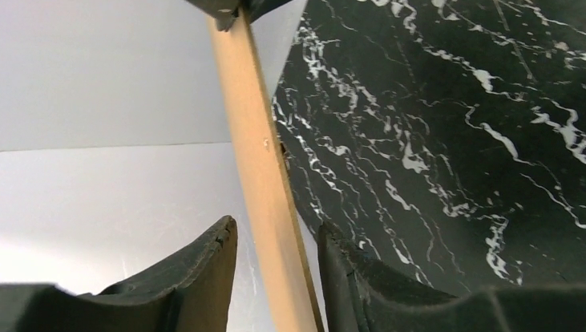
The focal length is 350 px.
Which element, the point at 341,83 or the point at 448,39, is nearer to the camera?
the point at 448,39

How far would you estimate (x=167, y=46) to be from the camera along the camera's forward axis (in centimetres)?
59.3

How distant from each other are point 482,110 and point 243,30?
0.320 meters

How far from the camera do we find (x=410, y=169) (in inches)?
17.79

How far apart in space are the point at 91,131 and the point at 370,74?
50.9 cm

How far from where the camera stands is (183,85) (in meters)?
0.655

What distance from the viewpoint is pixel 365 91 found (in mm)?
511

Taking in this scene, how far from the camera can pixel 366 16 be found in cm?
49.8

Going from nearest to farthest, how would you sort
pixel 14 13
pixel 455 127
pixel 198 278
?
pixel 198 278
pixel 455 127
pixel 14 13

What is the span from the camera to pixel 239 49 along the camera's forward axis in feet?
0.496

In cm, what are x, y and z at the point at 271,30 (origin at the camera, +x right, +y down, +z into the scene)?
(-4.0, -25.0, 65.1)

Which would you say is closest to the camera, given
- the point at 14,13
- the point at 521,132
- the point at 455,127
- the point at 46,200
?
the point at 521,132

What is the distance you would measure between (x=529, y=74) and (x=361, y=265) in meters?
0.334

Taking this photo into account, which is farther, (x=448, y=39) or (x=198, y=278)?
(x=448, y=39)

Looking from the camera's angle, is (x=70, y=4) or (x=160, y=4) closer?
(x=70, y=4)

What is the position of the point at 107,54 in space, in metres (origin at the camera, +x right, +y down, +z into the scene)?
(-0.303, -0.182, 0.558)

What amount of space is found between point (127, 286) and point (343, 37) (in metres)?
0.532

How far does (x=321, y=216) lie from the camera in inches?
24.31

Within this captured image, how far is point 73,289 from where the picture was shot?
1.473 feet

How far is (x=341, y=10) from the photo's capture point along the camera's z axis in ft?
1.775

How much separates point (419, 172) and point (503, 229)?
0.378ft

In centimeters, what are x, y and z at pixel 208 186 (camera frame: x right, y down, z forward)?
(-16.7, 4.0, 67.6)

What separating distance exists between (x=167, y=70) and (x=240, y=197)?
10.59 inches
